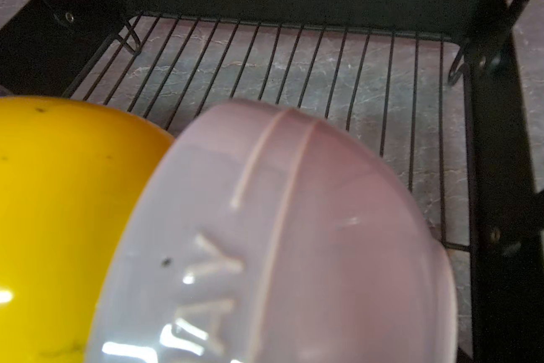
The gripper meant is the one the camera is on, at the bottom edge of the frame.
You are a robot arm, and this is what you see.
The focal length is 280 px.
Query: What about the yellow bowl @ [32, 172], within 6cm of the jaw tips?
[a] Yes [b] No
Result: [b] No
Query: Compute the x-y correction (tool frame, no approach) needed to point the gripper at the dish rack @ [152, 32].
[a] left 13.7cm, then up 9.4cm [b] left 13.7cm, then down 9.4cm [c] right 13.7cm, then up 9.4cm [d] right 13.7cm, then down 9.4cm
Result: [a] left 13.7cm, then up 9.4cm
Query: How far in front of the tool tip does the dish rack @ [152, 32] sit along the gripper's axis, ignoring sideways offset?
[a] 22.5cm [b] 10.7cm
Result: [a] 22.5cm
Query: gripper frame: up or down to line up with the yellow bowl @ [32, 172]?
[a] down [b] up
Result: [b] up
